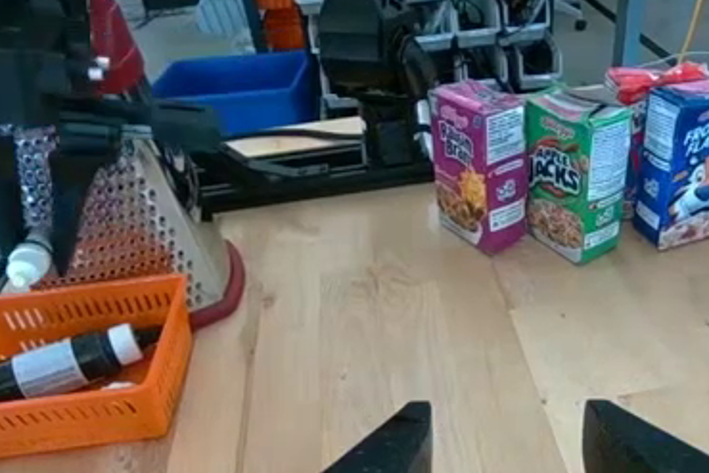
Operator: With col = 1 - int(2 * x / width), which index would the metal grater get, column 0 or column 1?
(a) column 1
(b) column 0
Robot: a
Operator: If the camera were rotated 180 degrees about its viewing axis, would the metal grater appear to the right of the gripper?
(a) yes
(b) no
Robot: a
